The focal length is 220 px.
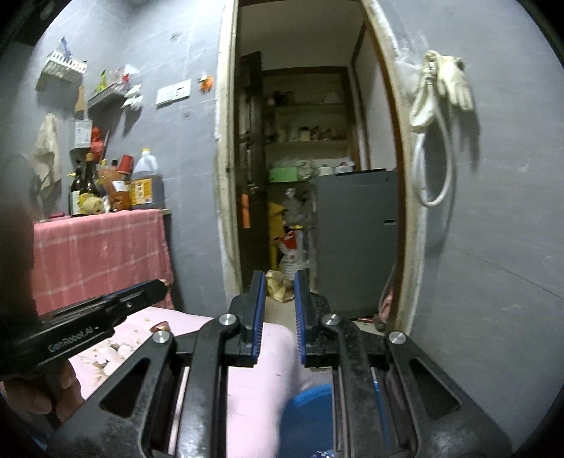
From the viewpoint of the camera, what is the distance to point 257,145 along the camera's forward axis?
1.537 m

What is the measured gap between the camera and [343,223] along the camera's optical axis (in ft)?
3.538

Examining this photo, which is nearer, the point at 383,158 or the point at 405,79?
the point at 405,79

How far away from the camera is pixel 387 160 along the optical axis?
1.295m

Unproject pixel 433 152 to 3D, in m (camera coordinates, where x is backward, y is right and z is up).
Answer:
(-0.618, 0.574, 0.263)

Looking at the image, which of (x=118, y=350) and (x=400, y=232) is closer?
(x=118, y=350)

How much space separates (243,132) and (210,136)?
878 mm

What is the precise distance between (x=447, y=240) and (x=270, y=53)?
2004 millimetres

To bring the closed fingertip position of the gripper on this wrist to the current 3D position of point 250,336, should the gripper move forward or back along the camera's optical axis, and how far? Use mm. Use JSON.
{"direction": "back", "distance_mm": 57}

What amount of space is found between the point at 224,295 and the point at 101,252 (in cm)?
50.9

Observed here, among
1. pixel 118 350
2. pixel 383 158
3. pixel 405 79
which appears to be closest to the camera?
pixel 118 350

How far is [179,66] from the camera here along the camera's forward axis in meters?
0.704

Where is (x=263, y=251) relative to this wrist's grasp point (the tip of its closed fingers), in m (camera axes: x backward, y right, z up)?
(-1.453, -0.107, -0.168)

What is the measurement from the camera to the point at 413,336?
2.390ft

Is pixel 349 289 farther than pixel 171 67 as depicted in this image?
Yes

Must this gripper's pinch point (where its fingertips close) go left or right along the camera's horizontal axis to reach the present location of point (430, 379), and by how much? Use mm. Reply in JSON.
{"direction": "right", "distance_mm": 48}

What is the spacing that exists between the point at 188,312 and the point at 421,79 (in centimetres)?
128.1

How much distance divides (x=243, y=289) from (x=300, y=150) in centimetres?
149.6

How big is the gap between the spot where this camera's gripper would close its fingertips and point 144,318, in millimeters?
453

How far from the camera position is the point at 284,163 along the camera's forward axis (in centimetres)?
196.8

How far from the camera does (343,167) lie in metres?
1.867

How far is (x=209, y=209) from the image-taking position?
2.529 ft

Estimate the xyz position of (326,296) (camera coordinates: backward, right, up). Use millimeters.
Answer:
(-1143, 272, -404)

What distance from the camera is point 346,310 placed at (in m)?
1.149

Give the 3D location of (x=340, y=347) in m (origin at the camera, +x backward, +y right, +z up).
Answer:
(-0.062, 0.021, -0.042)

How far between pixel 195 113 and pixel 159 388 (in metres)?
0.888

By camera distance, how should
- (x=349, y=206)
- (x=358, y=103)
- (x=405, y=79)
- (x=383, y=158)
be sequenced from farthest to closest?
(x=358, y=103), (x=383, y=158), (x=349, y=206), (x=405, y=79)
